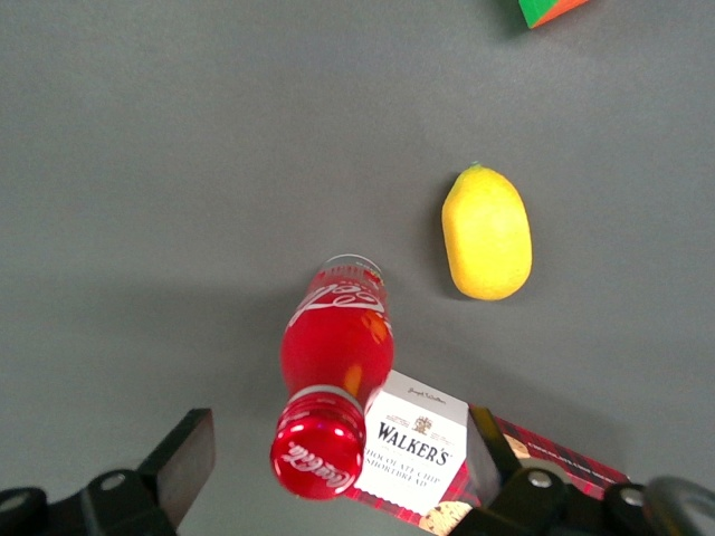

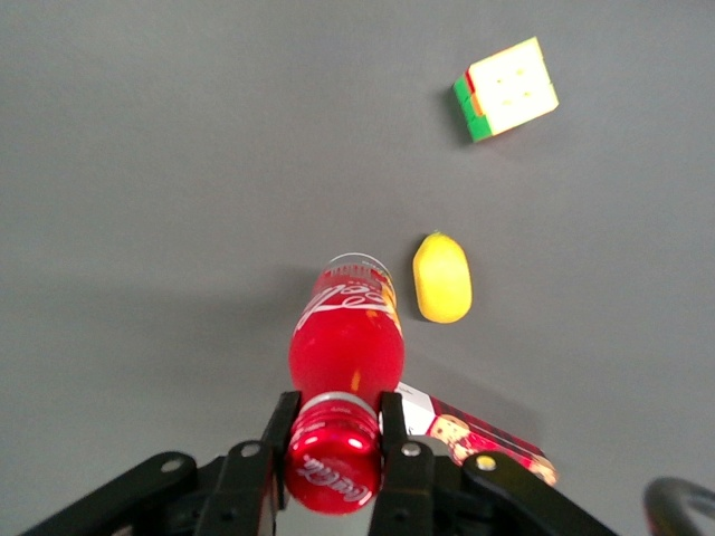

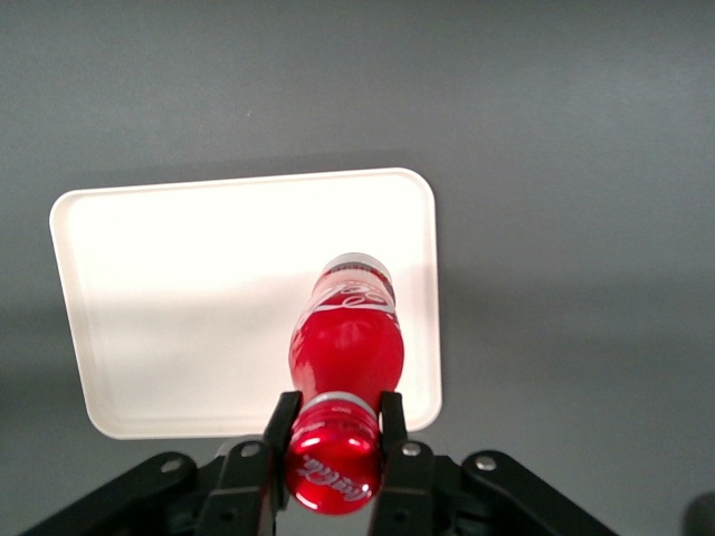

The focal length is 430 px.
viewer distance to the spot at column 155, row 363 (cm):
45.4
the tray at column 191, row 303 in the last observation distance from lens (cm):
44.0
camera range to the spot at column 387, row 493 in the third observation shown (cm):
8.3
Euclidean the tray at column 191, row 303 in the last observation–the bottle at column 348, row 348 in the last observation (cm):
32.6
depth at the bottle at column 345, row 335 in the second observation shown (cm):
16.9
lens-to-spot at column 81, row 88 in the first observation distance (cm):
27.4
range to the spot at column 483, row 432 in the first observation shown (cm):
11.7
